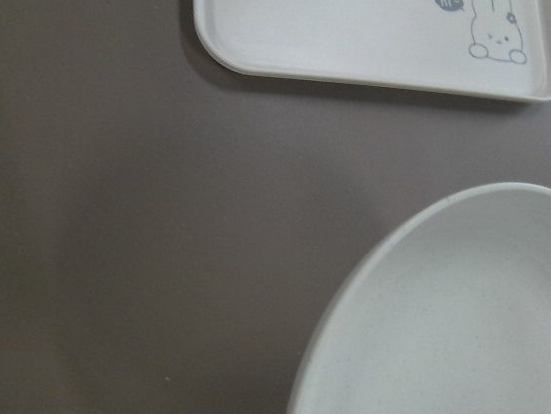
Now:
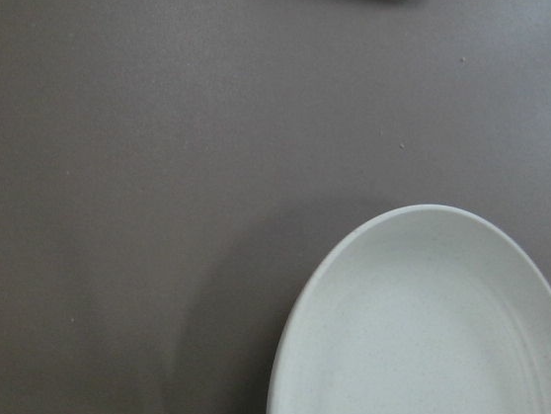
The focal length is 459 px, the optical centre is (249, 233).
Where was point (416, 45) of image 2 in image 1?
[517, 160]
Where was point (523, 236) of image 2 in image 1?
out of view
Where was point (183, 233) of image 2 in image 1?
hidden
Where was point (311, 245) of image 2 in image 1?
hidden
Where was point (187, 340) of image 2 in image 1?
hidden
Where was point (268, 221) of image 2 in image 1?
hidden
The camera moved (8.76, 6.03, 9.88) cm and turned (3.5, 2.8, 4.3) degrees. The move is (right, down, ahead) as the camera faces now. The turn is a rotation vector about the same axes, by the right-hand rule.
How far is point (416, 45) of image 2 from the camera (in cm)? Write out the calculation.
Match in image 1: (517, 160)
Lens distortion: small
Without the rotation = (517, 160) rotated by (-3.5, -2.8, -4.3) degrees = (481, 172)
Parallax in y = 172 - 45 = 127 px
Pixels from centre = 172 - 233 = -61 px
Depth = (focal length × move down - pixels from centre × move ahead) / parallax = (459 × 6.03 - (-61) × 9.88) / 127 = (2767.77 - (-602.68)) / 127 = 3370.45 / 127 = 26.5 cm
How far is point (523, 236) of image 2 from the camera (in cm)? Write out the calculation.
Match in image 1: out of view, so can't triangulate
Depth by eye ≈ 27.1 cm
